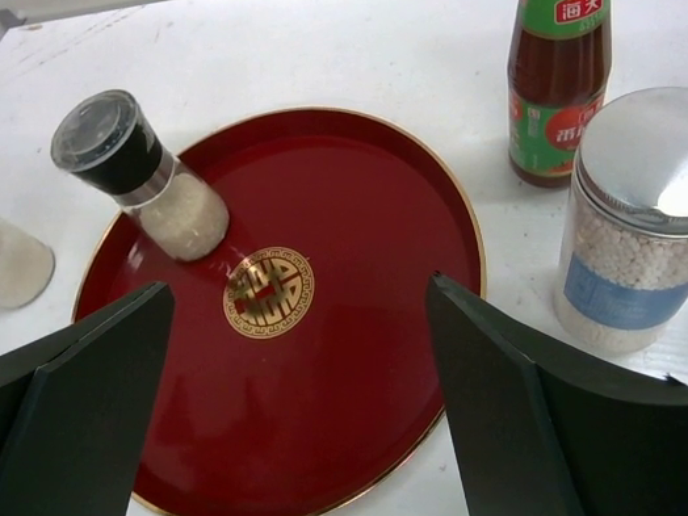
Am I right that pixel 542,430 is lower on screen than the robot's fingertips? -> Yes.
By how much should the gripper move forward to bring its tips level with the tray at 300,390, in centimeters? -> ~4.9 cm.
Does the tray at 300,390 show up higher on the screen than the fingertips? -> No.
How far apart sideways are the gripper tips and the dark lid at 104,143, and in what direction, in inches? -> Left: 4.7 in.
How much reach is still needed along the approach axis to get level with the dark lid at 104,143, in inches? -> ~6.0 in.
